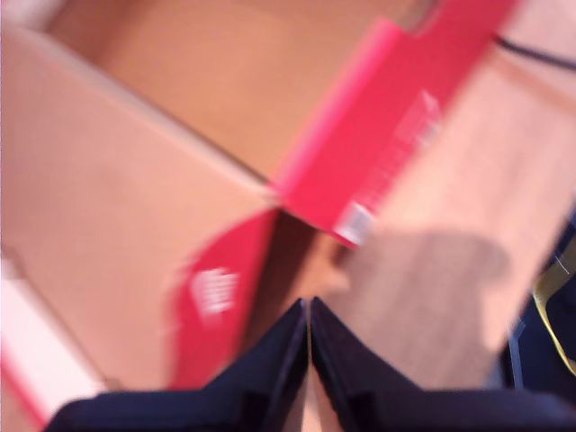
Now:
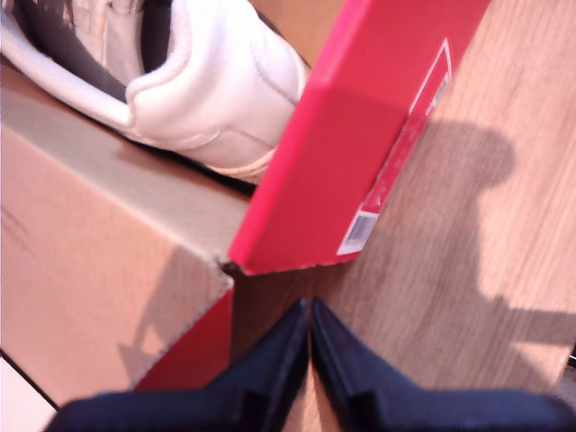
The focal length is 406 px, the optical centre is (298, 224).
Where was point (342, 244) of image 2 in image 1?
[340, 224]
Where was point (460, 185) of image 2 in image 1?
[434, 202]
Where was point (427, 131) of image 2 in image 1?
[413, 161]
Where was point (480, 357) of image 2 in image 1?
[438, 333]
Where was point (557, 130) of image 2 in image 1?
[507, 167]
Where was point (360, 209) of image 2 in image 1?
[356, 200]
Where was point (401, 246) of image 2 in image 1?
[386, 244]
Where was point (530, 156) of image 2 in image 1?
[486, 184]
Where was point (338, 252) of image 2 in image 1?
[337, 230]
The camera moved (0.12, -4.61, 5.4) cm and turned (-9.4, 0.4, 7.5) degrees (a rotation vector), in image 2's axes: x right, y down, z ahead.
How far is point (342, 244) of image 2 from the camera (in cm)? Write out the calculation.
In image 1: (340, 224)
Lens distortion: small
Without the rotation = (340, 224) rotated by (9.4, -0.4, -7.5) degrees = (333, 152)
Shift in y = 152 − 244 = -92 px
Pixels from centre = 152 − 224 = -72 px
Depth = (focal length × move down − pixels from centre × move ahead) ÷ shift = (406 × (-4.61) − (-72) × 5.4) ÷ (-92) = (-1871.66 − (-388.8)) ÷ (-92) = -1482.86 ÷ (-92) = 16.1 cm
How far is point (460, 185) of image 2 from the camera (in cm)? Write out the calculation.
In image 1: (434, 202)
Lens distortion: small
Without the rotation = (434, 202) rotated by (9.4, -0.4, -7.5) degrees = (426, 116)
Shift in y = 116 − 185 = -69 px
Pixels from centre = 116 − 224 = -108 px
Depth = (focal length × move down − pixels from centre × move ahead) ÷ shift = (406 × (-4.61) − (-108) × 5.4) ÷ (-69) = (-1871.66 − (-583.2)) ÷ (-69) = -1288.46 ÷ (-69) = 18.7 cm
